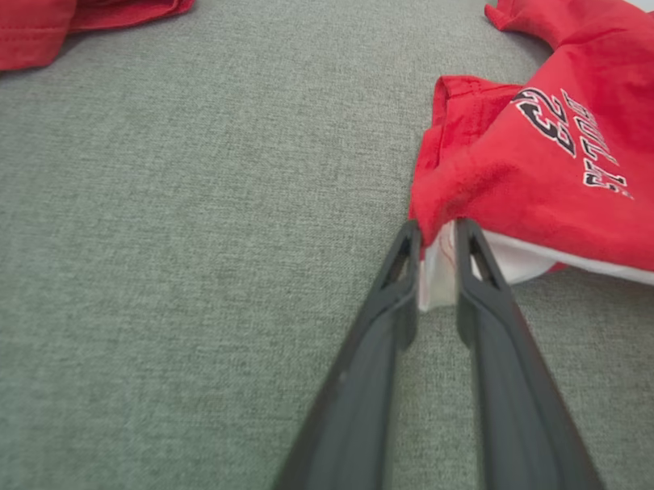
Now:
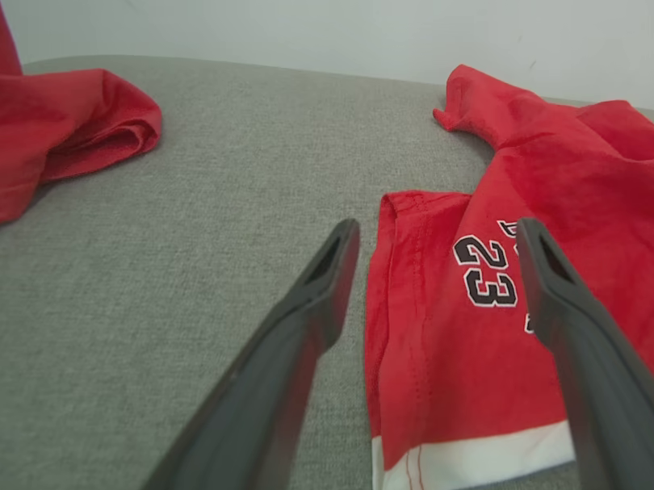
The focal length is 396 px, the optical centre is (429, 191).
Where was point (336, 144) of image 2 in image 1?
[382, 28]
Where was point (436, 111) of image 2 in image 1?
[487, 8]
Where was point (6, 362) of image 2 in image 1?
[40, 203]
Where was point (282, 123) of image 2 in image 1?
[323, 1]
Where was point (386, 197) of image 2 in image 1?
[440, 80]
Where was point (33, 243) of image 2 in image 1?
[65, 91]
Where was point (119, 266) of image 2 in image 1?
[157, 121]
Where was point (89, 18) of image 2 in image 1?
out of view
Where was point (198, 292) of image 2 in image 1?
[242, 154]
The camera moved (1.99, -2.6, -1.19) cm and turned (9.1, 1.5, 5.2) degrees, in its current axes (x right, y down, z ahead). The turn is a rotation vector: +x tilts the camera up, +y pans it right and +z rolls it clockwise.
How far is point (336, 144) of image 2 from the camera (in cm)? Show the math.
Match in image 1: (382, 28)
Lens distortion: small
With the camera's turn undone = (382, 28) rotated by (-9.1, -1.5, -5.2) degrees = (363, 102)
Shift in y = 102 - 144 = -42 px
Pixels from centre = 102 - 191 = -89 px
Depth = (focal length × move down - pixels from centre × move ahead) / shift = (396 × (-2.6) - (-89) × (-1.19)) / (-42) = (-1029.6 - 105.91) / (-42) = -1135.51 / (-42) = 27.0 cm
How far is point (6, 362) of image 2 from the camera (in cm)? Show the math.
Match in image 1: (40, 203)
Lens distortion: too large to triangulate
Estimated depth ≈ 13.3 cm
